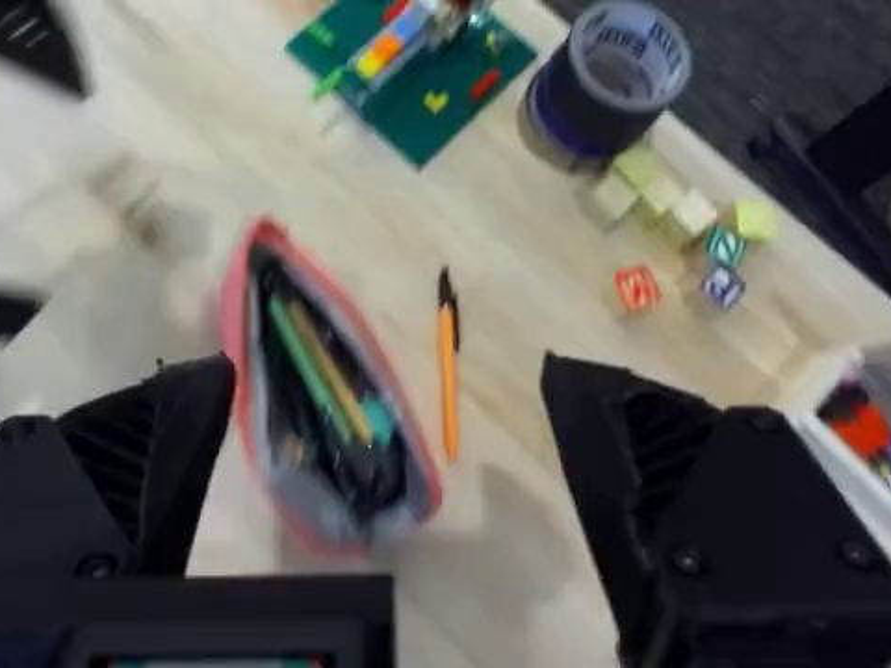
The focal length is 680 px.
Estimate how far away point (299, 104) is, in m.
0.574
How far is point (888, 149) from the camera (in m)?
1.318
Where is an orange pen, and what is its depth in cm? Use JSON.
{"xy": [448, 364], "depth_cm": 51.6}
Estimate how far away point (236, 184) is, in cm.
55.0
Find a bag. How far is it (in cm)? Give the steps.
Position in the image: (322, 427)
Endpoints: (239, 251), (385, 545)
Span in pixels = √((385 − 239)² + (545 − 251)²) = 328 px
Physical span ≈ 22.4 cm
Distance from the camera = focal length × physical span / span in pixels = 680 × 22.4 / 328 = 46.4 cm
